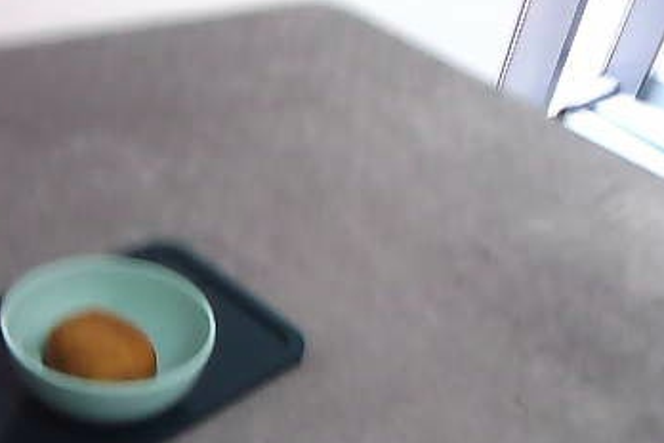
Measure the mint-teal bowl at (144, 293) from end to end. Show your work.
Physical span ~ 11.8 cm
Opposite edges: (4, 339), (214, 339)
Apparent span = 214 - 4 = 210 px
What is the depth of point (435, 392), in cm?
62.8
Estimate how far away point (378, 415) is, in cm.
59.5
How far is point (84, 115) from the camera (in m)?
0.808
